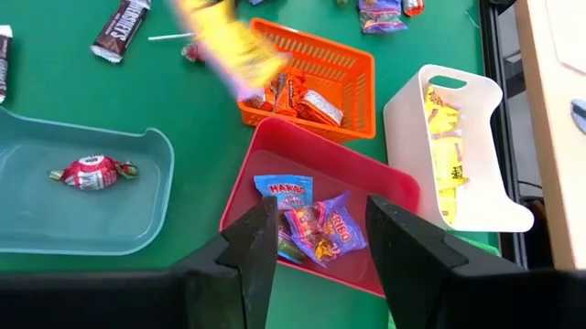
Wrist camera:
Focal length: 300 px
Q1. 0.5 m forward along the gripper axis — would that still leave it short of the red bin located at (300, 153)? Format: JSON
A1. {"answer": false}

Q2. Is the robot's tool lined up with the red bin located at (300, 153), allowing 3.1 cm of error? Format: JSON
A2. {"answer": false}

